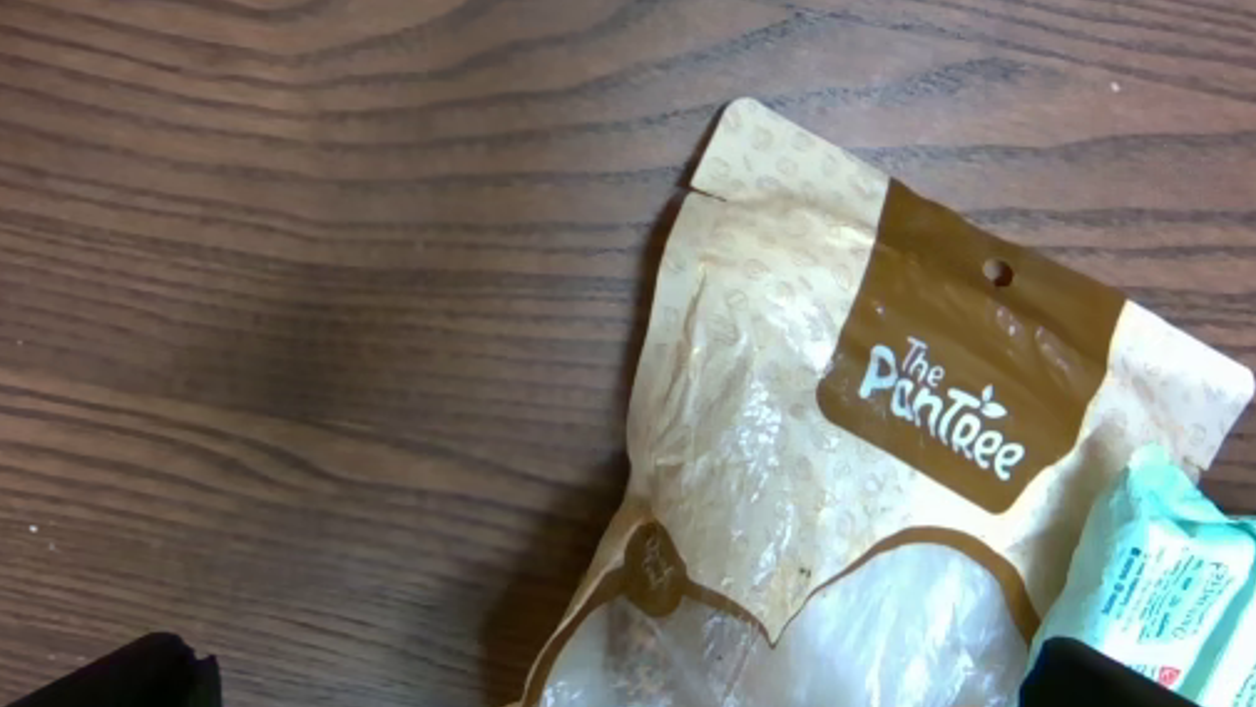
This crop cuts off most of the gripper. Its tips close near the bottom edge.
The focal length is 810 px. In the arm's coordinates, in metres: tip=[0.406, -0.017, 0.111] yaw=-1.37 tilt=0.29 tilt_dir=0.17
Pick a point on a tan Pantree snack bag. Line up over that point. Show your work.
Tan Pantree snack bag: pixel (904, 392)
Going straight down, the gripper lands at: (582, 453)
Gap right in the picture ≈ 0.072 m
Gap up in the picture ≈ 0.021 m
Picture right, in the arm's axes = (cos(yaw), sin(yaw)) = (cos(-1.37), sin(-1.37)) = (0.199, -0.980)
Picture up, in the arm's axes = (-sin(yaw), cos(yaw)) = (0.980, 0.199)
Move = gap right * picture right + gap up * picture up = 0.072 * (0.199, -0.980) + 0.021 * (0.980, 0.199) = (0.035, -0.066) m
New position = tip + move = (0.406, -0.017) + (0.035, -0.066) = (0.441, -0.083) m
Distance to move = sqrt(0.035^2 + (-0.066)^2) = 0.075 m
Lined up before moving (within 0.02 m)? 0.075 >= 0.02, so no
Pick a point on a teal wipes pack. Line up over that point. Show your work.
Teal wipes pack: pixel (1224, 603)
Going straight down, the gripper lands at: (582, 453)
Gap right in the picture ≈ 0.146 m
Gap up in the picture ≈ -0.025 m
Picture right, in the arm's axes = (cos(yaw), sin(yaw)) = (cos(-1.37), sin(-1.37)) = (0.199, -0.980)
Picture up, in the arm's axes = (-sin(yaw), cos(yaw)) = (0.980, 0.199)
Move = gap right * picture right + gap up * picture up = 0.146 * (0.199, -0.980) + (-0.025) * (0.980, 0.199) = (0.005, -0.148) m
New position = tip + move = (0.406, -0.017) + (0.005, -0.148) = (0.411, -0.165) m
Distance to move = sqrt(0.005^2 + (-0.148)^2) = 0.148 m
Lined up before moving (within 0.02 m)? 0.148 >= 0.02, so no
